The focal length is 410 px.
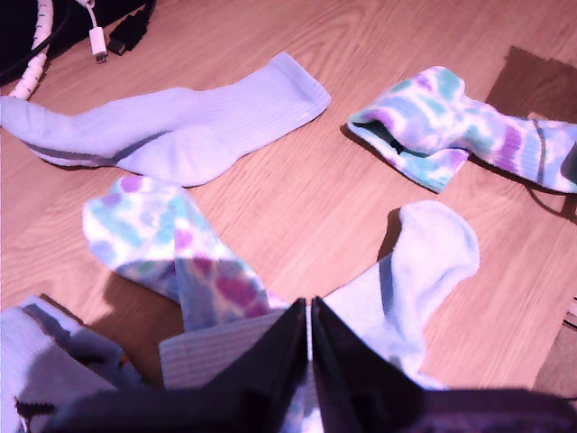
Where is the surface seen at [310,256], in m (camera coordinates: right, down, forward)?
(0.011, 0.025, 0.292)

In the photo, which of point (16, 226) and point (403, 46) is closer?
point (16, 226)

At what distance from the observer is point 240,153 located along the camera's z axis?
1.047 ft

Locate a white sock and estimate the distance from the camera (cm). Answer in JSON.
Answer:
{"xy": [181, 131], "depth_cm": 30.8}

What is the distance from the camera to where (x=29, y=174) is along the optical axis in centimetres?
29.8

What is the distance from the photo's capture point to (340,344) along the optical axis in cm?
9.7

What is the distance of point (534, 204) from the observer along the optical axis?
33.0 centimetres

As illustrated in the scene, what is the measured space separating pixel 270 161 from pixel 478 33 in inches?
10.32

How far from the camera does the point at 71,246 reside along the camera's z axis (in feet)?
0.912

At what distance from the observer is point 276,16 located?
394 millimetres

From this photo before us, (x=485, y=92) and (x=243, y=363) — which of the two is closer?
(x=243, y=363)

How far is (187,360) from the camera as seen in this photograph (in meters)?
0.229

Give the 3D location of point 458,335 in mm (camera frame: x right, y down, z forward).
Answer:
(111, 77, 278)

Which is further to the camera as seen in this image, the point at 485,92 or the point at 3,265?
the point at 485,92

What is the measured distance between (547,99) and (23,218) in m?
0.448

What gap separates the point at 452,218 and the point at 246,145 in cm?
16.4

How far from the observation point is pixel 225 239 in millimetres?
291

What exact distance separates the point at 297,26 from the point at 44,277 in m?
0.304
